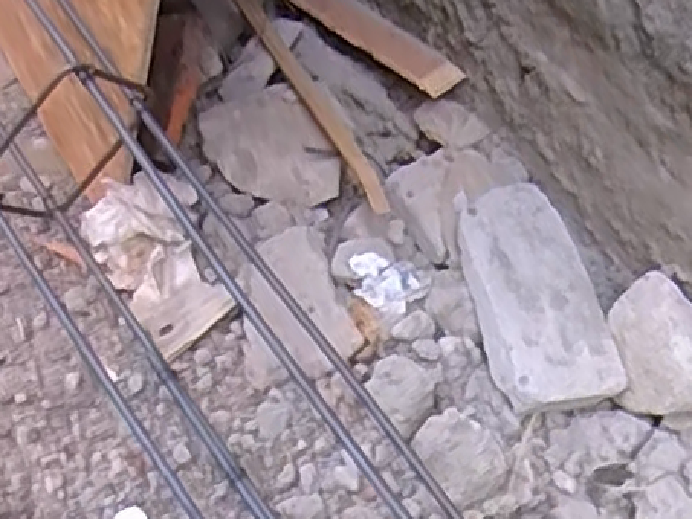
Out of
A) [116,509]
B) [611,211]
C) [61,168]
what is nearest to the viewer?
[116,509]

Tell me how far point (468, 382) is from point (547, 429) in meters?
0.06

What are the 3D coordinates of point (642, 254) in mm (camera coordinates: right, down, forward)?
(190, -3, 584)

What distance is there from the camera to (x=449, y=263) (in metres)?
0.60

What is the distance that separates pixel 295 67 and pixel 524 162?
17.8cm

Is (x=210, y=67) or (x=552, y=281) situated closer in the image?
(x=552, y=281)

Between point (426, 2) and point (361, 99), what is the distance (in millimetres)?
88

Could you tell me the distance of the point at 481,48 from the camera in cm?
61.5

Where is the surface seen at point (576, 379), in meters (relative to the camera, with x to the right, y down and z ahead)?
(0.141, 0.074, 0.551)

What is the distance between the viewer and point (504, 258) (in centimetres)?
58.2

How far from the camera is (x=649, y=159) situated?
54.3 cm

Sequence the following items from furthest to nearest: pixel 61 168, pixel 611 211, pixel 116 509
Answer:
1. pixel 61 168
2. pixel 611 211
3. pixel 116 509

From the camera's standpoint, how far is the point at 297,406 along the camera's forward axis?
57.5 centimetres

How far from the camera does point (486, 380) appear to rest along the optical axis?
0.58 m

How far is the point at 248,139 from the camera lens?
2.117ft

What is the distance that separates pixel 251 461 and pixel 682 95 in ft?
1.09

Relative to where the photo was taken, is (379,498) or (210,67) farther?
(210,67)

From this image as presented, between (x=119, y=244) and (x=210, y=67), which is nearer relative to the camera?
(x=119, y=244)

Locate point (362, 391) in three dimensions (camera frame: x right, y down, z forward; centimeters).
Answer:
(1.1, 8.6, 58.0)

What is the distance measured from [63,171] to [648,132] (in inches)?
16.36

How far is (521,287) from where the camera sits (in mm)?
572

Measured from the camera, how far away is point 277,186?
0.64 metres

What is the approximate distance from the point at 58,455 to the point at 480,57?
15.21 inches
